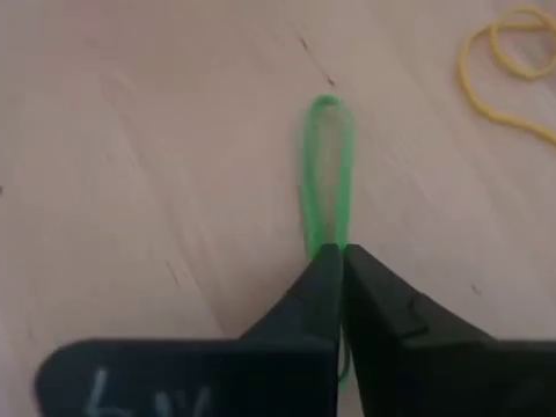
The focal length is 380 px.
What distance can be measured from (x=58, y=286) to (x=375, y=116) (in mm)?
102

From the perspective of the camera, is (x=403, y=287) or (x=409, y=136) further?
(x=409, y=136)

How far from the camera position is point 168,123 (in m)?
0.113

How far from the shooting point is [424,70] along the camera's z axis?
125mm

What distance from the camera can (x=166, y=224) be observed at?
0.345ft

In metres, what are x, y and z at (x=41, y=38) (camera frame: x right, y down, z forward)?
(-0.070, -0.050, 0.116)

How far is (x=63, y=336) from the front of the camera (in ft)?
0.316

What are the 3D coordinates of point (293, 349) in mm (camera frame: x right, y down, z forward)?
(1, 13, 35)

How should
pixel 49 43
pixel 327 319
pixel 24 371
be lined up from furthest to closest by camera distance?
pixel 49 43 → pixel 24 371 → pixel 327 319

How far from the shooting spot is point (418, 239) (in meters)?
0.110

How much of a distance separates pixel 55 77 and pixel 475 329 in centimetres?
12.5

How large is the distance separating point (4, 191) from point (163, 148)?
42 mm

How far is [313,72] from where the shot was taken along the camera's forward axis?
0.397 feet

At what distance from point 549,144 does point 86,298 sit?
0.495 feet

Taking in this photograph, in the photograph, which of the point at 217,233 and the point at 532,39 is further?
the point at 532,39

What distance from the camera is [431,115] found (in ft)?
0.397

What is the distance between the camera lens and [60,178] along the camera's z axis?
106mm
